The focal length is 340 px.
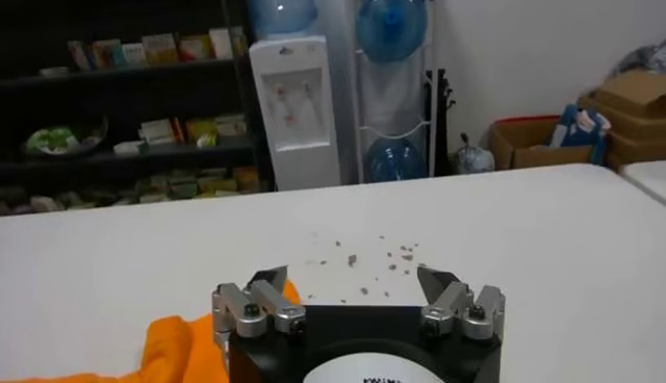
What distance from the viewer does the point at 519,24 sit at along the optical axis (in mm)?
1603

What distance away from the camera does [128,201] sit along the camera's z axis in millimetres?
1853

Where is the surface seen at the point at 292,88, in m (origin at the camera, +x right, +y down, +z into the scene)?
(-0.178, -0.420, 1.378)

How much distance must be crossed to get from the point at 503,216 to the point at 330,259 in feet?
0.645

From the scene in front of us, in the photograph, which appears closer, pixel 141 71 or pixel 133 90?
pixel 141 71

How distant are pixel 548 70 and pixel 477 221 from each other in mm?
1743

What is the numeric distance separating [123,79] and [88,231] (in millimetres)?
1584

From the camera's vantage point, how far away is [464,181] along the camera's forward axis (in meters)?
0.449

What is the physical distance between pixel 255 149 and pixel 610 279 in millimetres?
1447

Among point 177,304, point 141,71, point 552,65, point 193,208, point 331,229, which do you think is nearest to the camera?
point 177,304

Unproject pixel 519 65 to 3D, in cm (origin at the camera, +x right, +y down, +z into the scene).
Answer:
(91.7, -64.0, 169.5)

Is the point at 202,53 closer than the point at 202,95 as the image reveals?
Yes

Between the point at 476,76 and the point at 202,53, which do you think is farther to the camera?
the point at 476,76

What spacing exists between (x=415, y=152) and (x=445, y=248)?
1.316m

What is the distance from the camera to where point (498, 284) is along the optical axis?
295 millimetres

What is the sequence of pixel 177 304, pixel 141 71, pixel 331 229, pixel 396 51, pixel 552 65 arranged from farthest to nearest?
1. pixel 552 65
2. pixel 141 71
3. pixel 396 51
4. pixel 331 229
5. pixel 177 304

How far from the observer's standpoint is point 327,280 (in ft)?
1.056

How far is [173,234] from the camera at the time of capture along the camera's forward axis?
415 mm

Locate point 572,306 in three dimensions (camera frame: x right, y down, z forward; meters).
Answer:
(0.187, 0.090, 0.268)

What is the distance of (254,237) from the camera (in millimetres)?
392

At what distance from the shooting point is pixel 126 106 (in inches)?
69.36

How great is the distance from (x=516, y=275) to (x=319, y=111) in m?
1.234

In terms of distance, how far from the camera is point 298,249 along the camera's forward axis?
1.202 feet
